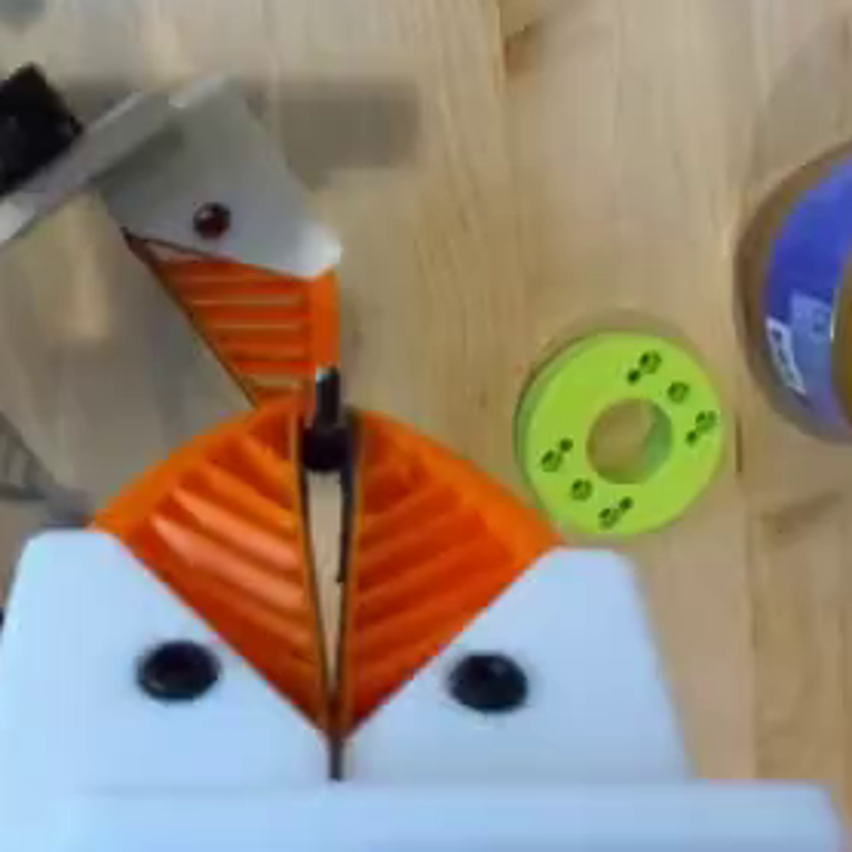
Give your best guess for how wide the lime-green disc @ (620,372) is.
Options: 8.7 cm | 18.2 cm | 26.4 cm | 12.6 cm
8.7 cm
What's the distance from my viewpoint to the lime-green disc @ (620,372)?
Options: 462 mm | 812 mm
462 mm
